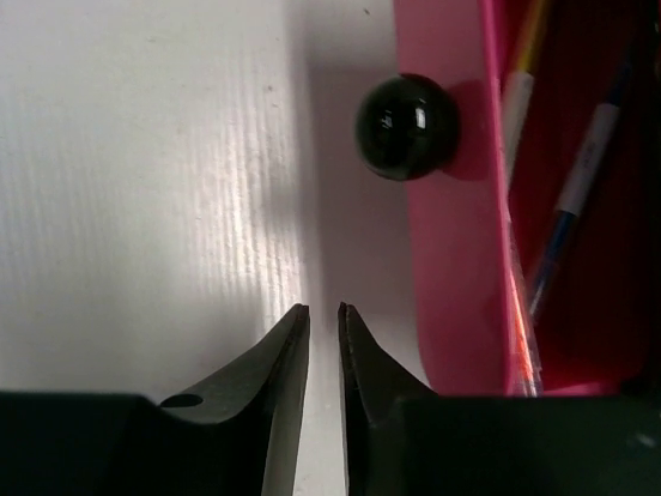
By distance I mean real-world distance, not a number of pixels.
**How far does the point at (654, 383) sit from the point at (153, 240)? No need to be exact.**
19 cm

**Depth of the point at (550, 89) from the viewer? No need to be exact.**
18 cm

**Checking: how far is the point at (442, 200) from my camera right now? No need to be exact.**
14 cm

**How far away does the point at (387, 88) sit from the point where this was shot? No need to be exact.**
13 cm

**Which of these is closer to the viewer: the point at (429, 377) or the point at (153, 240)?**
the point at (429, 377)

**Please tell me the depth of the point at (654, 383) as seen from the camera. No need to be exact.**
13 cm

